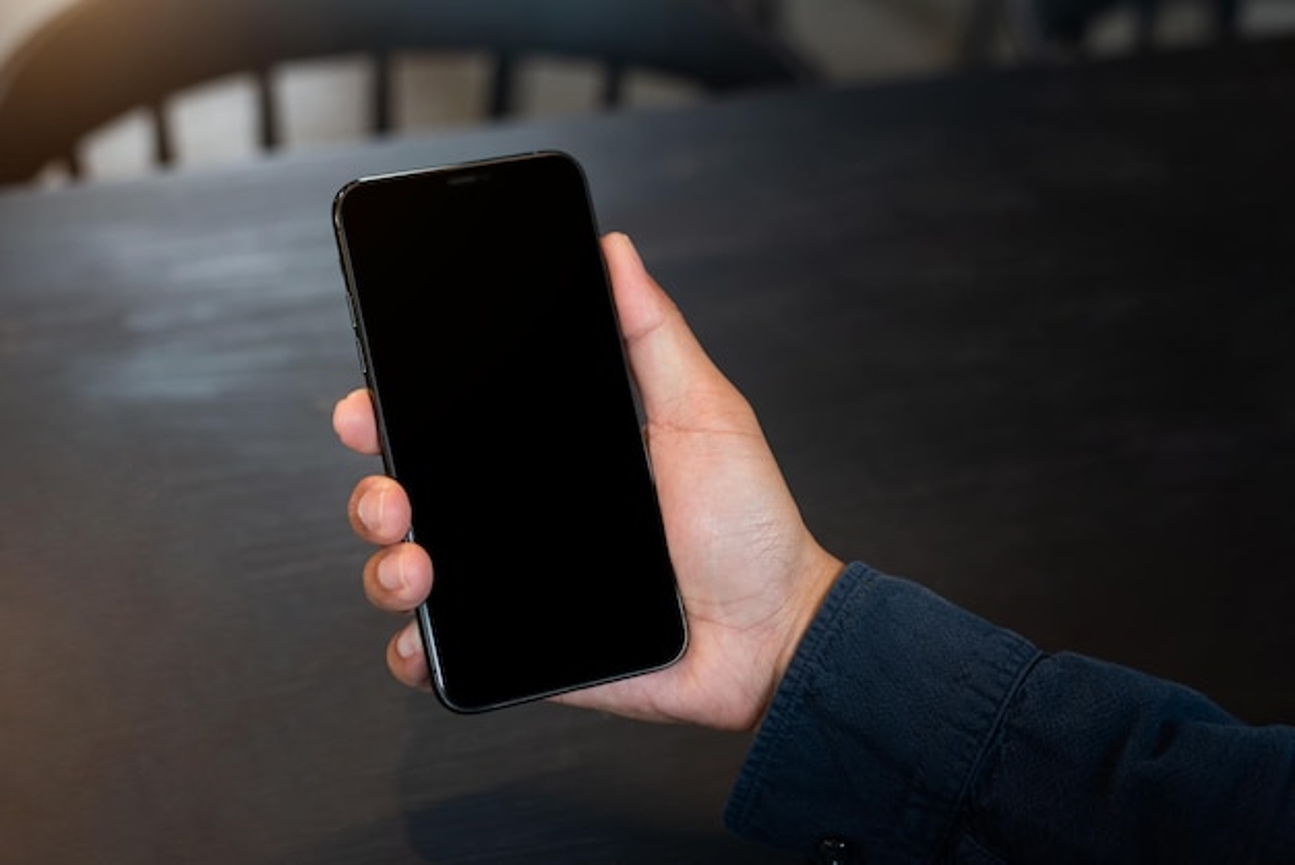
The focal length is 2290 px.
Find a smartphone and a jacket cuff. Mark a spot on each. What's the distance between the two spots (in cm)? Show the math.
Smartphone: at (512, 425), depth: about 66.3 cm
Jacket cuff: at (878, 721), depth: about 65.2 cm
Gap across the image: about 13.5 cm
Depth gap = 66.3 - 65.2 = 1.1 cm
Total distance = sqrt(gap across the image^2 + depth gap^2) = sqrt(13.5^2 + 1.1^2) = 13.5 cm
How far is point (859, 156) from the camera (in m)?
0.884
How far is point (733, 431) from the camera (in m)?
0.692
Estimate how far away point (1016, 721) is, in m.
0.647
